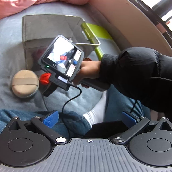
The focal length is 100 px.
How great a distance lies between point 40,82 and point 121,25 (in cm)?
68.9

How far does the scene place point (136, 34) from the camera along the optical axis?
1.817 feet

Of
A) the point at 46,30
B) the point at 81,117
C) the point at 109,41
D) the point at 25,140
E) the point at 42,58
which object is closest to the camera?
the point at 25,140

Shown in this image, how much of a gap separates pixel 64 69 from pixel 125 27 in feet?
2.141

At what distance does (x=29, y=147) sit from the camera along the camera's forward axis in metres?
0.047

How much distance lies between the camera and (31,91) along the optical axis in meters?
0.300

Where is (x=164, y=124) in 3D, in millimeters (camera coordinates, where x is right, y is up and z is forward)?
(77, -38, 69)

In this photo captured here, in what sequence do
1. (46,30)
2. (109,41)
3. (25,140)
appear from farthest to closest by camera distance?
(109,41), (46,30), (25,140)

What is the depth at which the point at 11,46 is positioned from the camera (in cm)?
33.9

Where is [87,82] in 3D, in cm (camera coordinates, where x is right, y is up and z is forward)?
(0.3, 1.1, 26.0)

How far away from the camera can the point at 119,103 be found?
374 millimetres

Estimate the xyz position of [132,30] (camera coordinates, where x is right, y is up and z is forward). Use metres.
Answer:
(0.329, 0.401, 0.570)

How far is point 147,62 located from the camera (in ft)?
0.572

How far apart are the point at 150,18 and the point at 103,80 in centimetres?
63.1

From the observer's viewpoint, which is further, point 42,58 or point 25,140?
point 42,58

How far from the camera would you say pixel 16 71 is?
1.052 feet

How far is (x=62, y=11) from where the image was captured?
59.1cm

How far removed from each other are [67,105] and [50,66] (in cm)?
21.1

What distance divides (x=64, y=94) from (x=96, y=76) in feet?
0.623

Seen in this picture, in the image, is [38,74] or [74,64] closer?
[74,64]

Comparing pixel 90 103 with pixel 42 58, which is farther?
pixel 90 103

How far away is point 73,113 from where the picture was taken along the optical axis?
327mm

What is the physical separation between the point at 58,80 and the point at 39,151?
0.173 m
